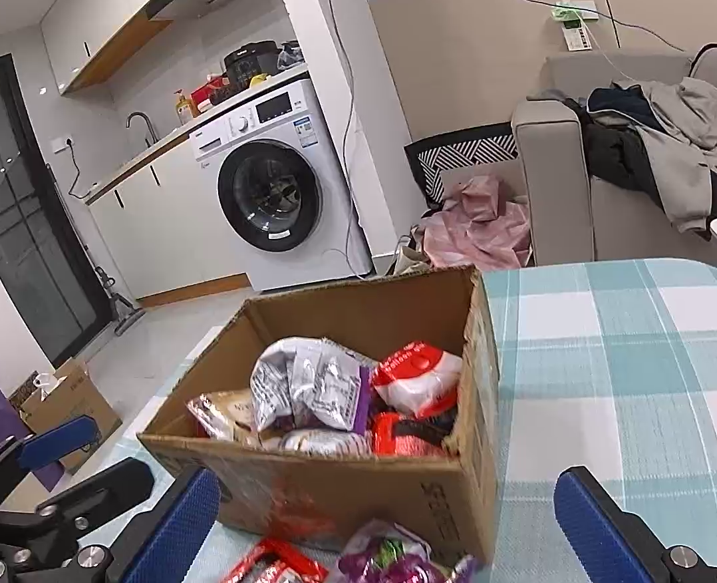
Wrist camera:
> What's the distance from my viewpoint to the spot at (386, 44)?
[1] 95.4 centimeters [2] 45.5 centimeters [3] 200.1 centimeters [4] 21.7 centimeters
3
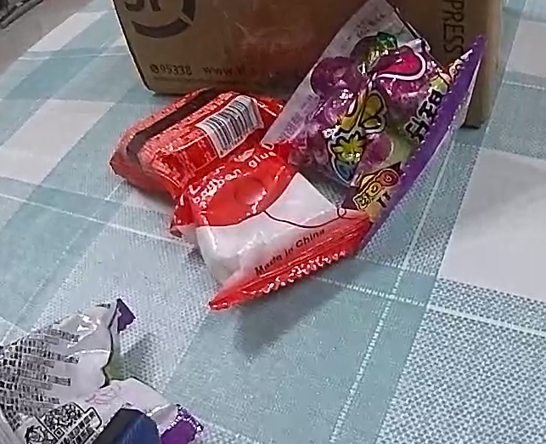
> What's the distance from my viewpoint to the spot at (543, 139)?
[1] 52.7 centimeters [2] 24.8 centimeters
2
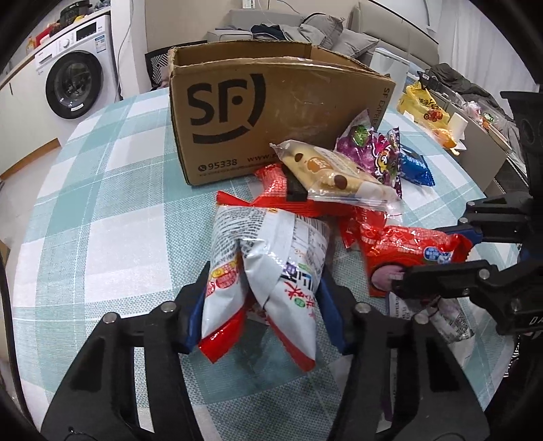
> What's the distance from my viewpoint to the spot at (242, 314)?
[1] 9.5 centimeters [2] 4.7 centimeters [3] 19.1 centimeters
1
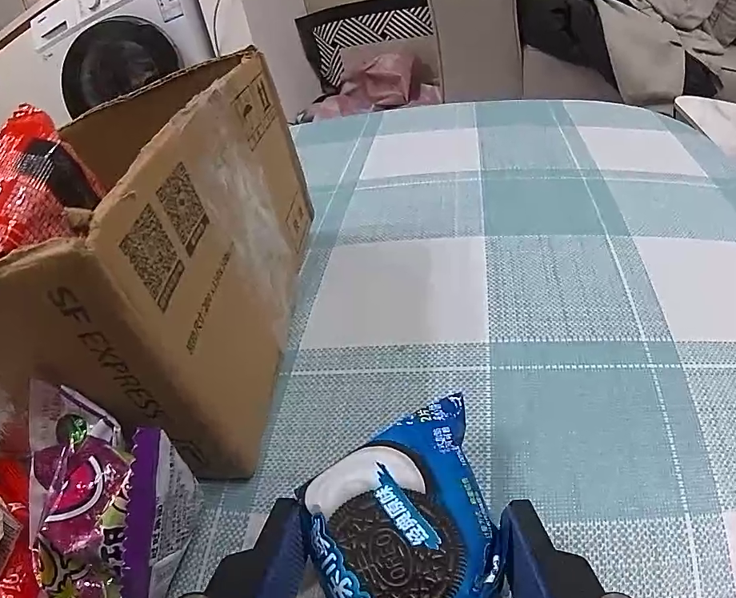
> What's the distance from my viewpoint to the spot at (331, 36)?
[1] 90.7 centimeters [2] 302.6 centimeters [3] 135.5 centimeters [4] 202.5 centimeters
4
